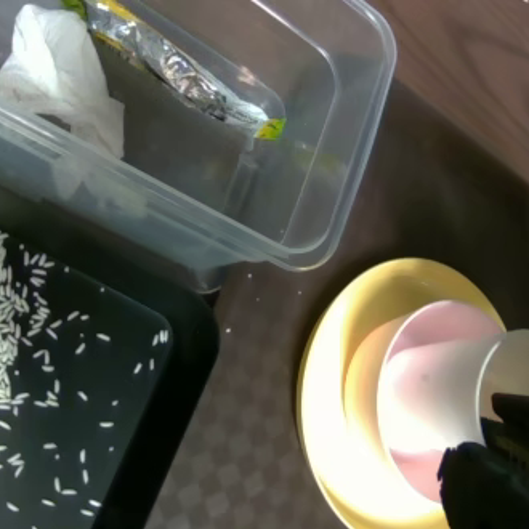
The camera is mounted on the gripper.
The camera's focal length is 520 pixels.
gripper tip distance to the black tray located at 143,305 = 19 cm.
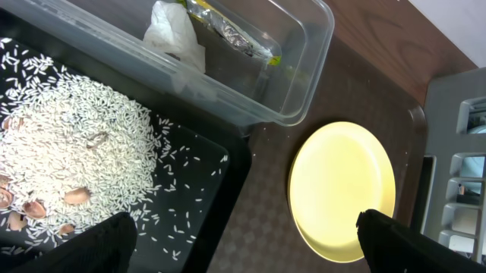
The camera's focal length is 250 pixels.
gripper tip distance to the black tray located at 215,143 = 19 cm.
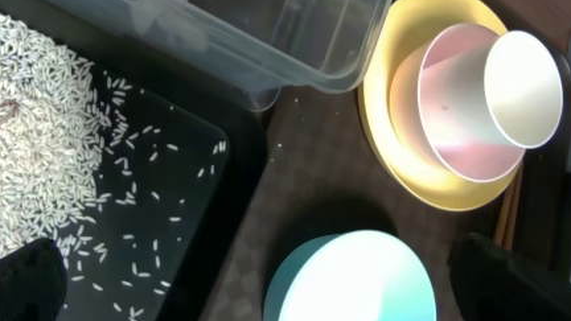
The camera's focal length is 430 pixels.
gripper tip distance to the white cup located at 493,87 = 26 cm.
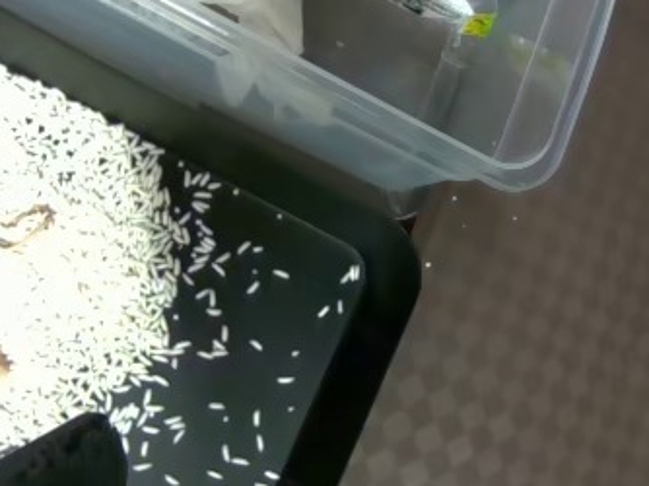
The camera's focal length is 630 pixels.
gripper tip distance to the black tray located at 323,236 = 19 cm.
